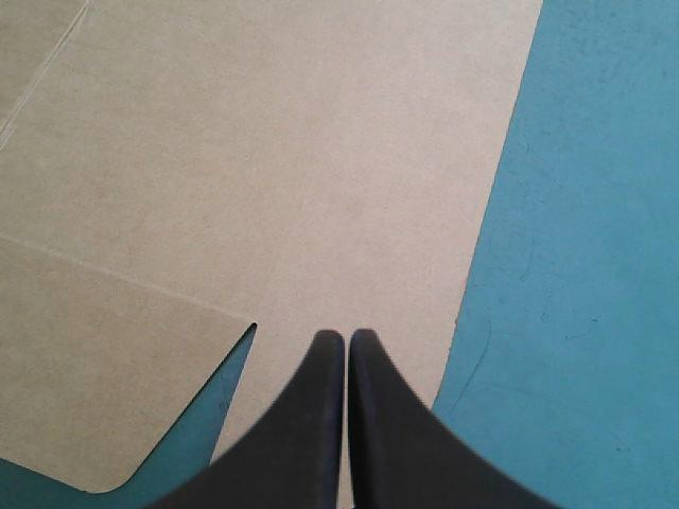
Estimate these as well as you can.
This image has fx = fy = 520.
Operator: From the viewpoint of this shot, is the board at pixel x=265, y=159 under 10 cm away?
Robot: nope
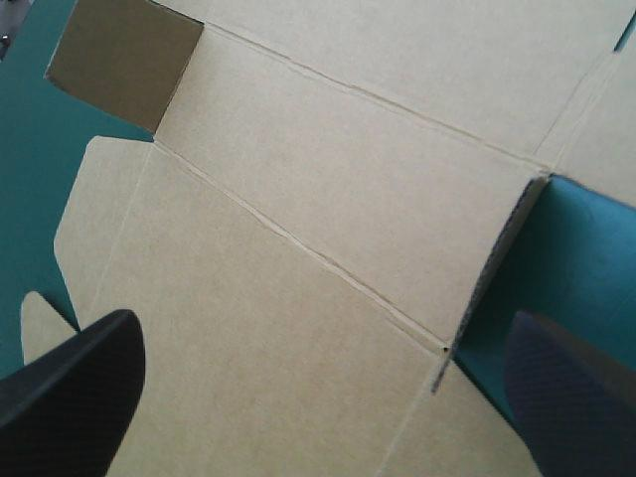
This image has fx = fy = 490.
Operator: From the viewpoint of this shot, is the spot at pixel x=442, y=238 under 10 cm away?
Robot: nope
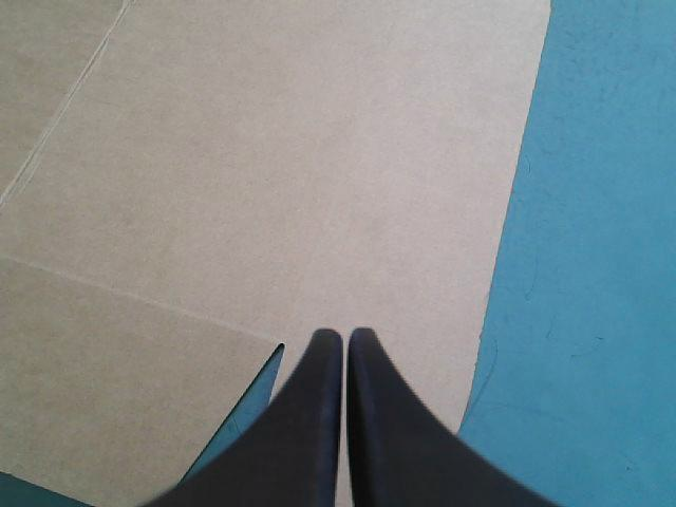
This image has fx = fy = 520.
Operator: From the viewpoint of this shot, is the lid panel at pixel x=276, y=158 under 50 cm away?
Robot: yep
